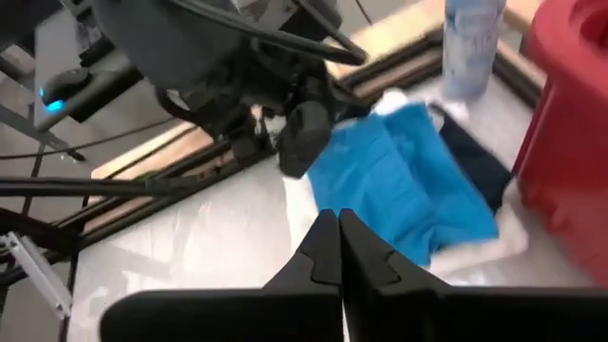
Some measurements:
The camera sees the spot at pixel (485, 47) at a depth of 36 centimetres.
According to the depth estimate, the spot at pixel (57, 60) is 76 centimetres from the camera.
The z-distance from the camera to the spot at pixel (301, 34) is 25 centimetres.
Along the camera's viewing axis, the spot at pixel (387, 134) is 32 centimetres out.
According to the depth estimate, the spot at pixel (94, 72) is 67 centimetres from the camera.
